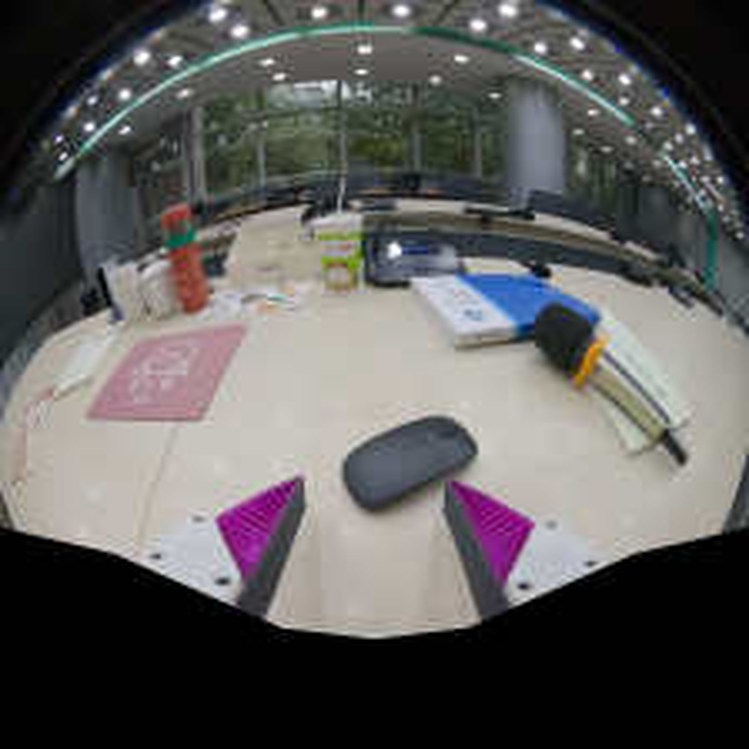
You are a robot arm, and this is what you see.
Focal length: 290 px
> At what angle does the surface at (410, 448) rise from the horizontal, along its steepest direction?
approx. 5°
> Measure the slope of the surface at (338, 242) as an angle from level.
approx. 90°
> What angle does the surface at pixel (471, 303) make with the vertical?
approx. 88°
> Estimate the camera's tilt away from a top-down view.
approx. 51°
